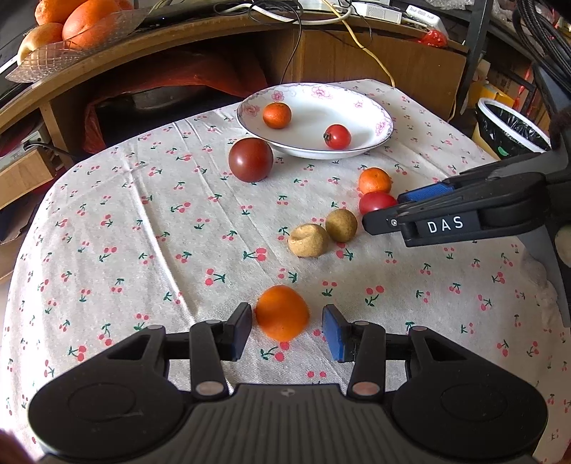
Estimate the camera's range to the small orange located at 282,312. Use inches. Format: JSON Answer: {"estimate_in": 5.8}
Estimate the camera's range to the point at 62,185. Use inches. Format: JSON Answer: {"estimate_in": 9.7}
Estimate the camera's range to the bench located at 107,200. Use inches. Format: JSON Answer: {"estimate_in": 9.1}
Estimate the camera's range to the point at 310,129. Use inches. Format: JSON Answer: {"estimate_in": 11.9}
